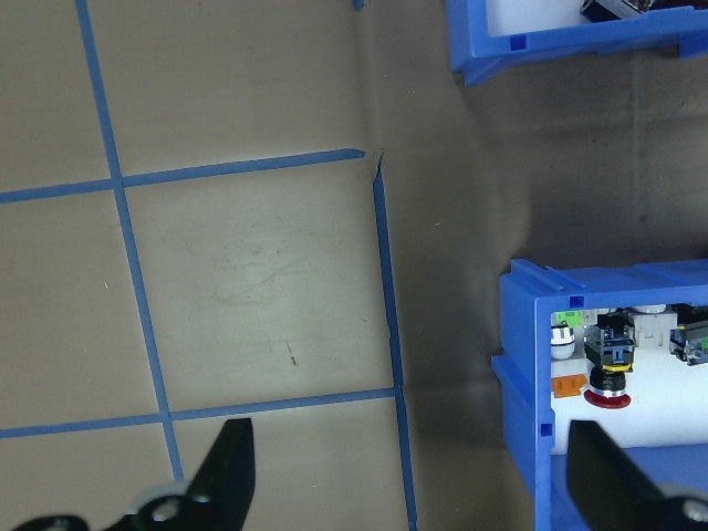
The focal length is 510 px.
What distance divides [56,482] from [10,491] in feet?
0.162

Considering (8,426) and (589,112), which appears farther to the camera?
(8,426)

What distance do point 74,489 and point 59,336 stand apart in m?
0.158

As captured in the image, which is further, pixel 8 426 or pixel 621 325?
pixel 8 426

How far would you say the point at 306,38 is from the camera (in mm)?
416

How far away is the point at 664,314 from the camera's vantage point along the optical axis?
0.427m

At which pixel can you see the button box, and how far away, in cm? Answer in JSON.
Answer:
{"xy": [524, 365], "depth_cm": 39.0}

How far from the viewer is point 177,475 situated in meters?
0.498

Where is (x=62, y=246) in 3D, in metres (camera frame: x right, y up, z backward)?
(-0.262, 0.018, -0.452)

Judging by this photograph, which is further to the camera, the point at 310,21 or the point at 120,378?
the point at 120,378

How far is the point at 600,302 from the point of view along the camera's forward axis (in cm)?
33.7

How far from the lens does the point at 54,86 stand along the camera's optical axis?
1.392ft

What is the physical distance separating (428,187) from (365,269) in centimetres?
9.0

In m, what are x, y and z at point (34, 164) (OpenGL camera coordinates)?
(-0.277, 0.087, -0.437)

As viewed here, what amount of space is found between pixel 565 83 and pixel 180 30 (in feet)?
1.044

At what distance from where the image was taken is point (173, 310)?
0.464 meters

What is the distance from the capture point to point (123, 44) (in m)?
0.417

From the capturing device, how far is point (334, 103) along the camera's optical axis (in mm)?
427
